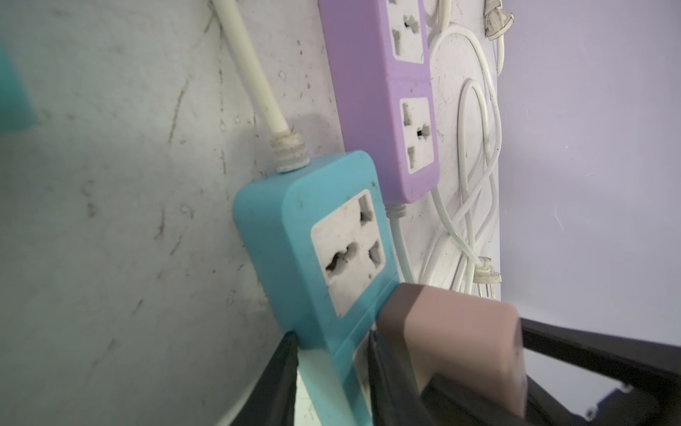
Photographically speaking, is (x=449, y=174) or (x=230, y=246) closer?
(x=230, y=246)

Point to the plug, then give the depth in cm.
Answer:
[460, 332], 8.0 cm

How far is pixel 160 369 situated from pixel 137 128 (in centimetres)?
6.7

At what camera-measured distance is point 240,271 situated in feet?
0.295

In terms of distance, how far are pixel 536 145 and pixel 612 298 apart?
27.8 centimetres

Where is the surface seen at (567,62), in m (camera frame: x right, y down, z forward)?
(0.388, -0.230, 0.399)

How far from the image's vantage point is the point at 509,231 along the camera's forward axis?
1.617ft

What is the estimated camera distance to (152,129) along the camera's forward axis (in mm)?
70

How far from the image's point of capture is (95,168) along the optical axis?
62mm

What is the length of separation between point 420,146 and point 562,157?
464 mm

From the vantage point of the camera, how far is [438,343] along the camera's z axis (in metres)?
0.083

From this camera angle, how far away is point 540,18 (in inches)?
16.21

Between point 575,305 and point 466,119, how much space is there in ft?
1.410

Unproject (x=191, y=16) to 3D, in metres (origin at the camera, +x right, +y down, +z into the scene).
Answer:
(-0.046, -0.058, 0.077)

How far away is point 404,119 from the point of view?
11.5 cm

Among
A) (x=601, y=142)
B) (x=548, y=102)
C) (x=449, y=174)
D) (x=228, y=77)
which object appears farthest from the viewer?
(x=548, y=102)

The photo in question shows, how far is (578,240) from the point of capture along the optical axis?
0.429m

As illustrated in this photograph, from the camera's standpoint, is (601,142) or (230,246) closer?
(230,246)
